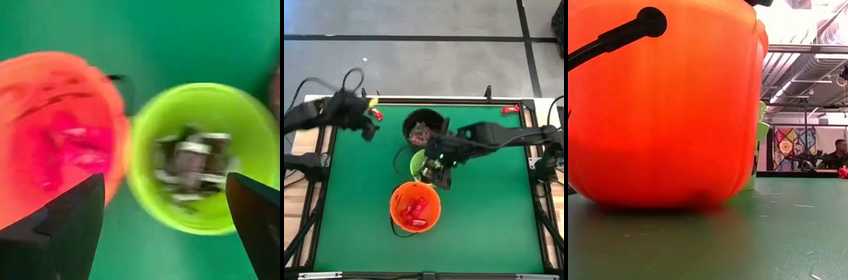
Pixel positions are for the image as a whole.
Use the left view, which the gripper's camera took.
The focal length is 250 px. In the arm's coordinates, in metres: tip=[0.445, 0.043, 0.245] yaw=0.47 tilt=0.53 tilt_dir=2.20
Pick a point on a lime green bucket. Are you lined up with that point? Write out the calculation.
Lime green bucket: pixel (207, 156)
Spot straight below the gripper: (170, 182)
Offset right in the image ≈ 0.048 m
Offset up in the image ≈ 0.032 m
Image right, in the arm's axes = (cos(yaw), sin(yaw)) = (cos(0.47), sin(0.47)) = (0.892, 0.453)
Image up, in the arm's axes = (-sin(yaw), cos(yaw)) = (-0.453, 0.892)
Move = offset right × image right + offset up × image up = 0.048 × (0.892, 0.453) + 0.032 × (-0.453, 0.892) = (0.028, 0.050) m
Goal = tip + move = (0.445, 0.043) + (0.028, 0.050) = (0.473, 0.093) m
Distance to move = √(0.028² + 0.050²) = 0.057 m
Lined up (within 0.02 m)? 0.057 ≥ 0.02, so no
